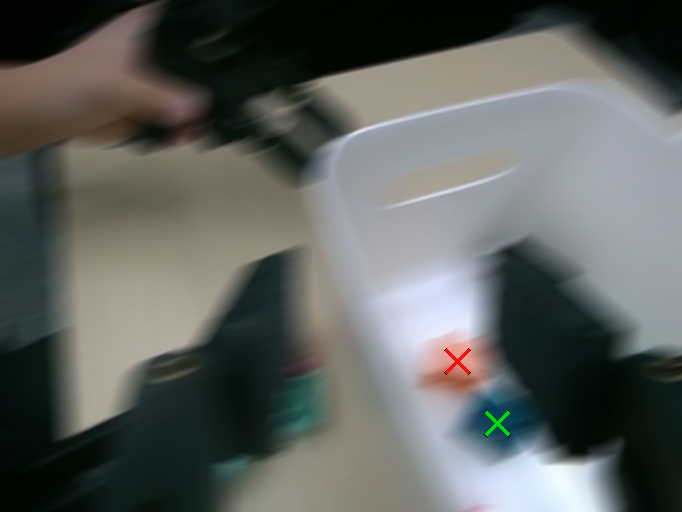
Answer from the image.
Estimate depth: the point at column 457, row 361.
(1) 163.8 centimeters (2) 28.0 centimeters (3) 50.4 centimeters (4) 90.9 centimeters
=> 2
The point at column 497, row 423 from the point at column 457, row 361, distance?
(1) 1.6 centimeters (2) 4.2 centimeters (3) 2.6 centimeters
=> 2
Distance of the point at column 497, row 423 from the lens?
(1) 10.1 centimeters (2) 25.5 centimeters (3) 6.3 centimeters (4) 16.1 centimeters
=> 2
